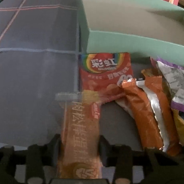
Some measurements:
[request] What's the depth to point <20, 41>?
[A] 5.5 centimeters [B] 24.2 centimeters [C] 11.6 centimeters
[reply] B
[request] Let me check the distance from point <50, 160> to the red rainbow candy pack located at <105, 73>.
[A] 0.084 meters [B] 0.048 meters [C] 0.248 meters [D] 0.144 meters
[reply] D
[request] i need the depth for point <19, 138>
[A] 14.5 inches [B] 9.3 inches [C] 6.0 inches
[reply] C
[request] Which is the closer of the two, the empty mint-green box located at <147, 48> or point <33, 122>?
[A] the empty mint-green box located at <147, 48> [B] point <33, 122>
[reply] B
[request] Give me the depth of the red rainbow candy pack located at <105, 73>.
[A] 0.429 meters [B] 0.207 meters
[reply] B
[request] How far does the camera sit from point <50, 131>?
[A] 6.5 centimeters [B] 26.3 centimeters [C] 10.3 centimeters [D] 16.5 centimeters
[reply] D
